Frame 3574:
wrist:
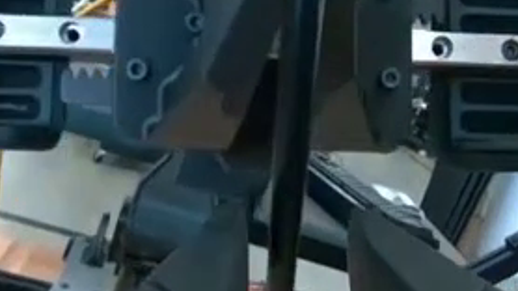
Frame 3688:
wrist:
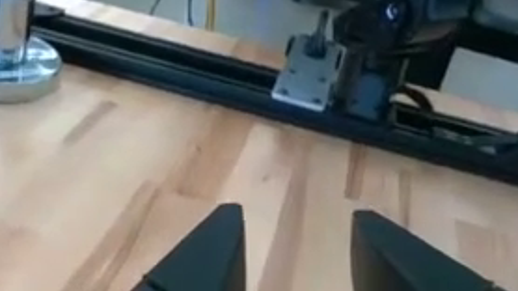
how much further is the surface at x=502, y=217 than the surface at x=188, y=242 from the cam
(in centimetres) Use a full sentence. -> The distance from the camera to the surface at x=502, y=217 exceeds that to the surface at x=188, y=242 by 40.0 cm.
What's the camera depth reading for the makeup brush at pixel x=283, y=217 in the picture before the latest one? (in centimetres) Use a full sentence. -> From the lens, the makeup brush at pixel x=283, y=217 in the picture before the latest one is about 11.4 cm away.
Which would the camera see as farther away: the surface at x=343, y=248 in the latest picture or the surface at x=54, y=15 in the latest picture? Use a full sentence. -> Between the surface at x=343, y=248 in the latest picture and the surface at x=54, y=15 in the latest picture, the greater distance from the camera belongs to the surface at x=54, y=15 in the latest picture.
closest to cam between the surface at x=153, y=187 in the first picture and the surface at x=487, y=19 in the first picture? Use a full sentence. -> Comparing the surface at x=153, y=187 in the first picture and the surface at x=487, y=19 in the first picture, the smaller distance from the camera belongs to the surface at x=487, y=19 in the first picture.
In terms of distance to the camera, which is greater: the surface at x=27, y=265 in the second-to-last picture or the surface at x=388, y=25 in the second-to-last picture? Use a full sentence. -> Between the surface at x=27, y=265 in the second-to-last picture and the surface at x=388, y=25 in the second-to-last picture, the more distant from the lens is the surface at x=27, y=265 in the second-to-last picture.
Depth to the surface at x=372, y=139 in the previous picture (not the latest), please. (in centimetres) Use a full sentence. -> From where the picture was taken, the surface at x=372, y=139 in the previous picture (not the latest) is about 14.0 cm away.
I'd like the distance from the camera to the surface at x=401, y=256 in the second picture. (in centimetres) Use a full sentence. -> The depth at the surface at x=401, y=256 in the second picture is 8.5 cm.
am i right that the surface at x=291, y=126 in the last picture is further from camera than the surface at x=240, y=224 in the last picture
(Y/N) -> Y
